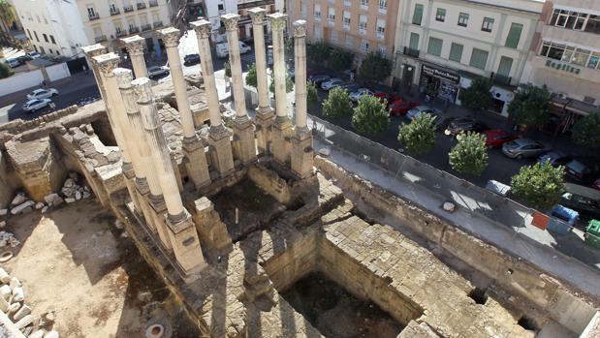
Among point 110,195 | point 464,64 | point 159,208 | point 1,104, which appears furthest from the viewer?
point 1,104

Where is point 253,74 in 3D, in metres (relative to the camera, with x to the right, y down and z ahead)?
(-4.31, -8.80, 37.72)

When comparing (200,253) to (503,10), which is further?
(503,10)

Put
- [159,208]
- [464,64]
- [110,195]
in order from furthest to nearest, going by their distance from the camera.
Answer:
[464,64], [110,195], [159,208]

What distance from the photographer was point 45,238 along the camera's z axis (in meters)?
22.4

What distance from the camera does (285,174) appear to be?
23.6 meters

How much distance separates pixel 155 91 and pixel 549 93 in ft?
101

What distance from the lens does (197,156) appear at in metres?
21.3

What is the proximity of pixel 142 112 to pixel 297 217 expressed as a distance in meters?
9.53

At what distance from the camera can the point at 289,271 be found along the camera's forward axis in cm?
2038

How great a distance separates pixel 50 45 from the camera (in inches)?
1929

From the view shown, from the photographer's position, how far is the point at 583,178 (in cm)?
2783

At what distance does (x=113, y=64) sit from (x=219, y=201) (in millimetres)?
9258

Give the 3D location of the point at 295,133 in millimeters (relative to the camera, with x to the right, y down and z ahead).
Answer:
(-268, -1980, 22484)

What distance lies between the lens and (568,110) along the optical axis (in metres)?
31.0

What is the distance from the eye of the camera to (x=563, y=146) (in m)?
31.8

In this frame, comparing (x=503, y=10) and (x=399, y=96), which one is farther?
(x=399, y=96)

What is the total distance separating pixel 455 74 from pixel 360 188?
60.8 ft

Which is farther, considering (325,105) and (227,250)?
(325,105)

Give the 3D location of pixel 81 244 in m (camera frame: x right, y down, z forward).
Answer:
(-11.70, 4.05, 21.84)

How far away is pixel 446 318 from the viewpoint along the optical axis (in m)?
16.8

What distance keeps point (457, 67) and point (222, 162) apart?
24.1 m

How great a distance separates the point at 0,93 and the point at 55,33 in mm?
9234
